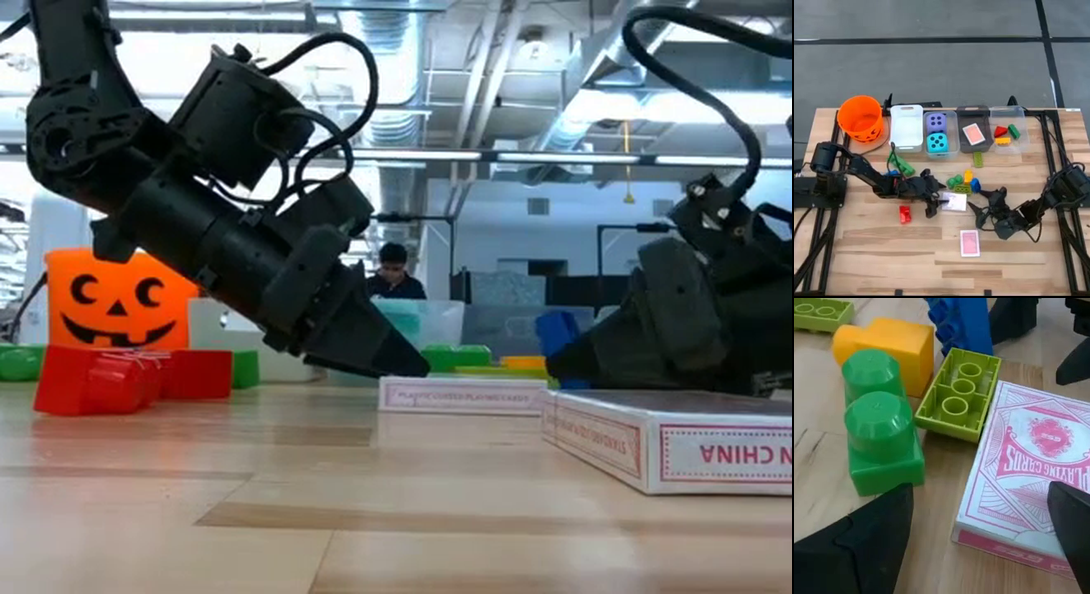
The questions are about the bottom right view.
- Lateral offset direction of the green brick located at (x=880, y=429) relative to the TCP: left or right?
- left
